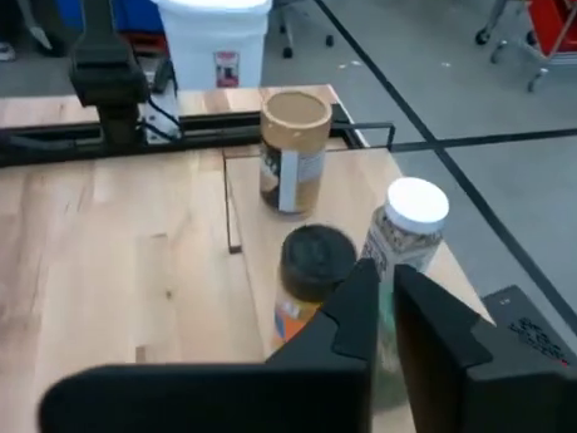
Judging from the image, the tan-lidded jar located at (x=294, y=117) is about 0.108 m long.
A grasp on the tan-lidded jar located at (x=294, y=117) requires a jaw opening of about 0.053 m.
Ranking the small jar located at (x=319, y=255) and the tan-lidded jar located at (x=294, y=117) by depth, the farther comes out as the tan-lidded jar.
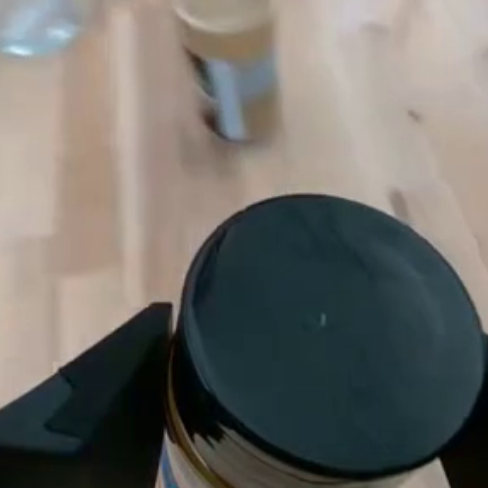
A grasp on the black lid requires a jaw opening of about 0.042 m.
